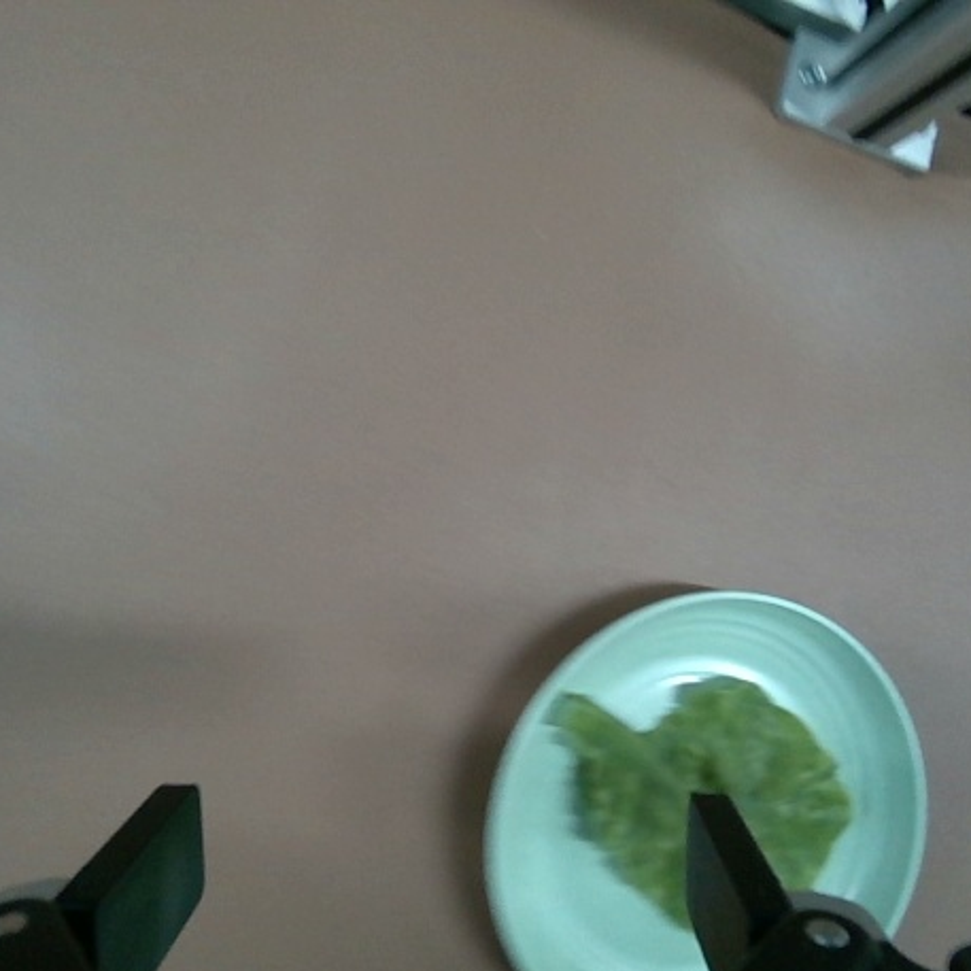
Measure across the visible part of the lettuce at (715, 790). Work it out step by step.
True span ≈ 11.8 cm
Edge pixels: (577, 823), (836, 763)
Apparent span = sqrt((836 - 577)^2 + (823 - 763)^2) = 266 px
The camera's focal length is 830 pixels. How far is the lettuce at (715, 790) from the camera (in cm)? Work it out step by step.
Depth = focal length * true span / apparent span = 830 * 11.8 / 266 = 36.8 cm
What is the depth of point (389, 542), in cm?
32.8
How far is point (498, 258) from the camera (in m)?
0.338
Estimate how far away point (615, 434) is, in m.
0.351
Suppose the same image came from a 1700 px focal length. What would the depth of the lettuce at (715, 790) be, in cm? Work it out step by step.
Depth = focal length * true span / apparent span = 1700 * 11.8 / 266 = 75.4 cm
